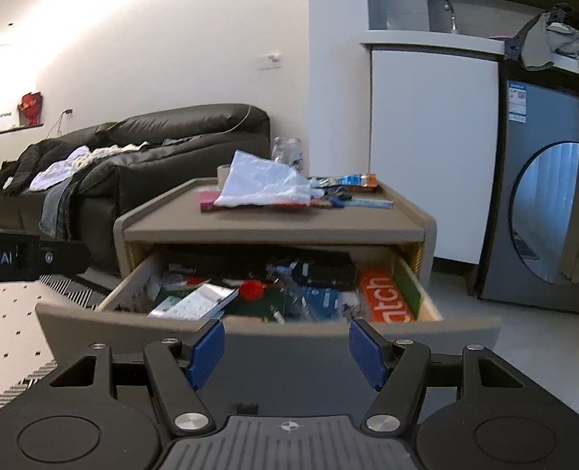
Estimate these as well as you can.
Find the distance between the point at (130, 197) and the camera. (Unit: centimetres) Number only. 95.9
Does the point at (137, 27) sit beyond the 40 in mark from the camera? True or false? True.
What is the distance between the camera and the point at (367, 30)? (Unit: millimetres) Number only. 1069
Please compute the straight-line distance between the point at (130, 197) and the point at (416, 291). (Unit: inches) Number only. 36.0
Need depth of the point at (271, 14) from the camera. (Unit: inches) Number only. 66.2
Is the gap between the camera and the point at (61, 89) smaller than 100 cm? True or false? False.
